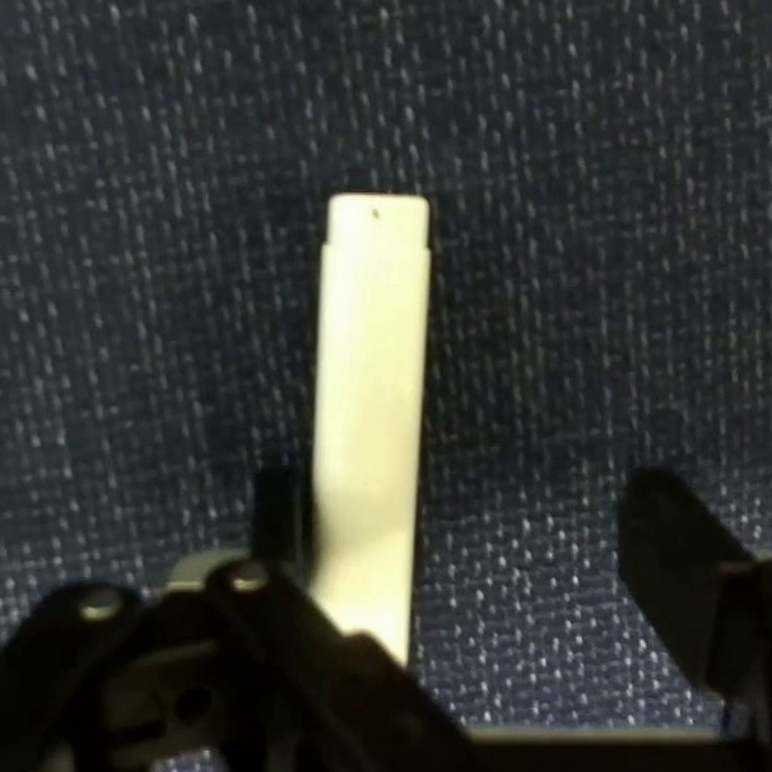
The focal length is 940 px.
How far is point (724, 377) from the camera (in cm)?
15.8
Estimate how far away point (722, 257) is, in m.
0.153
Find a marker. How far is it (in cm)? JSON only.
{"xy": [372, 401], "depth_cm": 14.5}
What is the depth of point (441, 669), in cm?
16.8
